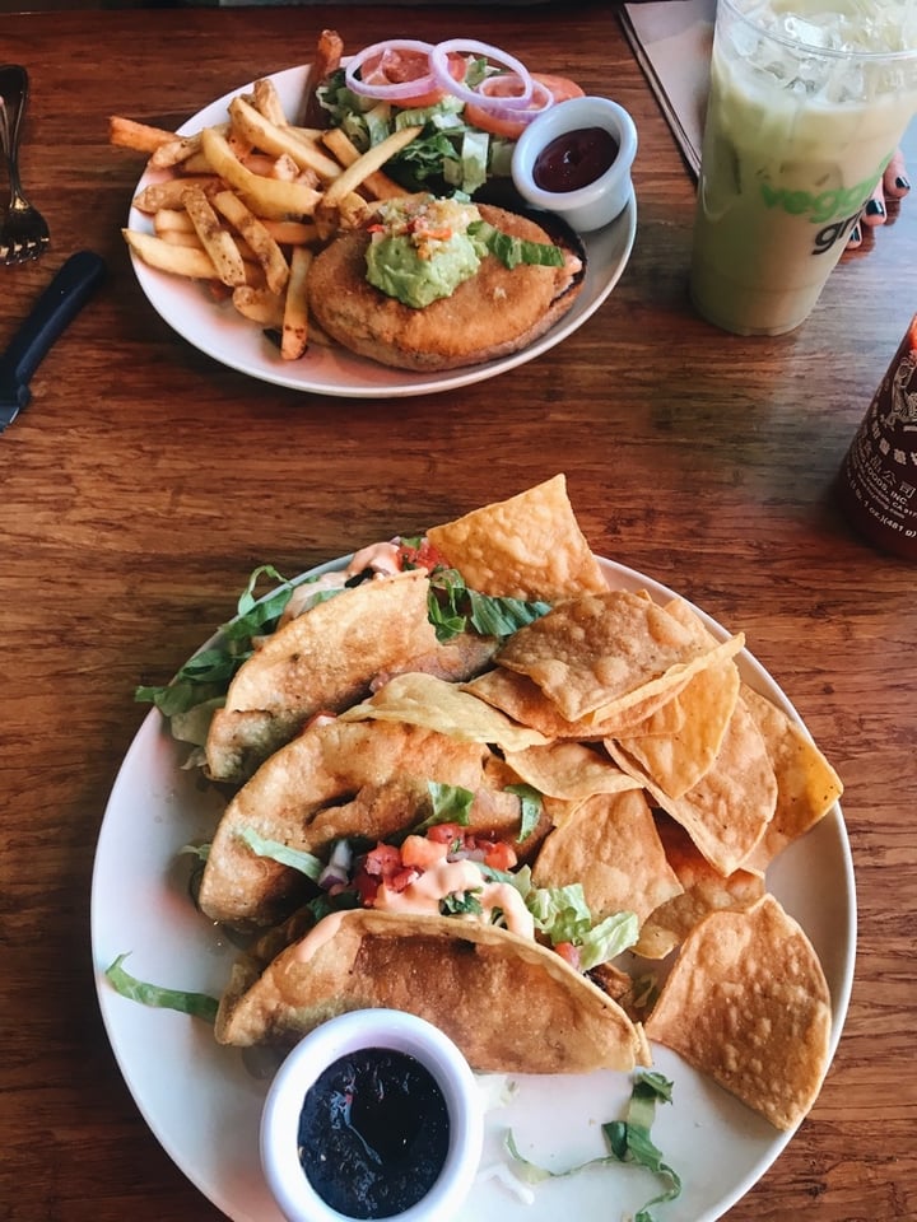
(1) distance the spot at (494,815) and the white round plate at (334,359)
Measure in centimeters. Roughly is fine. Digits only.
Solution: 28
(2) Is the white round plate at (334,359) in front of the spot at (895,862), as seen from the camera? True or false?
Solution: False.
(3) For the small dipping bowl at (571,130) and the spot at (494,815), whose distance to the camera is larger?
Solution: small dipping bowl at (571,130)
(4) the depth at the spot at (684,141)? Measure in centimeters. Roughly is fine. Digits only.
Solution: 83
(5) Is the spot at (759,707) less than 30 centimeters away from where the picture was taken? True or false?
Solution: False.
